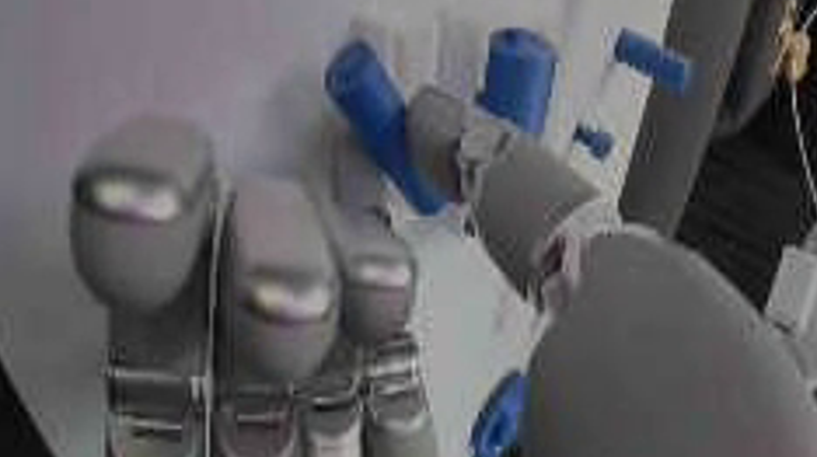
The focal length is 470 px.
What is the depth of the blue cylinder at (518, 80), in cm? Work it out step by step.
Physical size ≈ 2.1 cm
Endpoints: (487, 74), (549, 86)
Size in the image = √((549 − 487)² + (86 − 74)²) = 63 px
Distance = focal length × physical size / size in the image = 470 × 2.1 / 63 = 15.7 cm
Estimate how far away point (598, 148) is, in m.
0.239
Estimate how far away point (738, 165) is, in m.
2.117
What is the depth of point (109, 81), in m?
0.086
